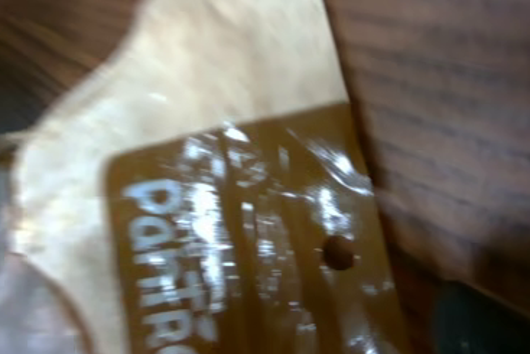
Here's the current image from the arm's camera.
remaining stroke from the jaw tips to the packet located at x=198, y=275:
2.5 cm
